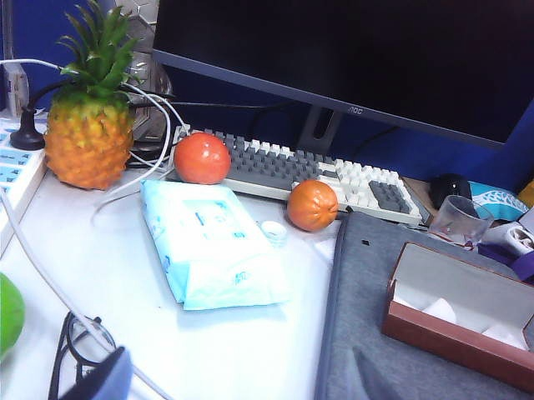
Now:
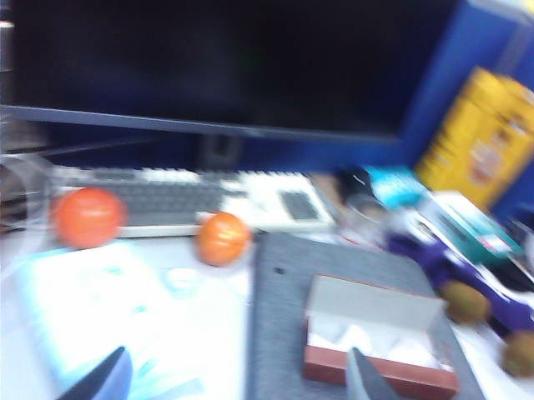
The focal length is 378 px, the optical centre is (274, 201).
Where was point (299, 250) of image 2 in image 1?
[387, 231]
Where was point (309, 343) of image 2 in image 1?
[394, 300]
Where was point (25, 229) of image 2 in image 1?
[152, 167]
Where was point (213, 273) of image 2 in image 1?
[301, 236]
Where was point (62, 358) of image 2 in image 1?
[173, 252]
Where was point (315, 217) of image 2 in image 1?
[405, 210]
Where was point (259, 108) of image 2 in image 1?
[368, 89]
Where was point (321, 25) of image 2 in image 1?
[443, 13]
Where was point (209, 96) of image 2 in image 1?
[324, 69]
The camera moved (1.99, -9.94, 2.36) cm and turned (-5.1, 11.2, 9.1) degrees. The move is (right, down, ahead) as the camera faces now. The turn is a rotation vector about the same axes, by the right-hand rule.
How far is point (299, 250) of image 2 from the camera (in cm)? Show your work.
Same point in image 1: (387, 231)
Lens distortion: small
Without the rotation = (387, 231) rotated by (5.1, -11.2, -9.1) degrees = (311, 185)
Shift in y = 185 − 250 = -65 px
Pixels from centre = 185 − 201 = -16 px
Depth = (focal length × move down − pixels from centre × move ahead) / shift = (378 × (-9.94) − (-16) × 2.36) / (-65) = (-3757.32 − (-37.76)) / (-65) = -3719.56 / (-65) = 57.2 cm
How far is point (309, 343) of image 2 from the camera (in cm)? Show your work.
Same point in image 1: (394, 300)
Lens distortion: small
Without the rotation = (394, 300) rotated by (5.1, -11.2, -9.1) degrees = (326, 248)
Shift in y = 248 − 343 = -95 px
Pixels from centre = 248 − 201 = 47 px
Depth = (focal length × move down − pixels from centre × move ahead) / shift = (378 × (-9.94) − 47 × 2.36) / (-95) = (-3757.32 − 110.92) / (-95) = -3868.24 / (-95) = 40.7 cm
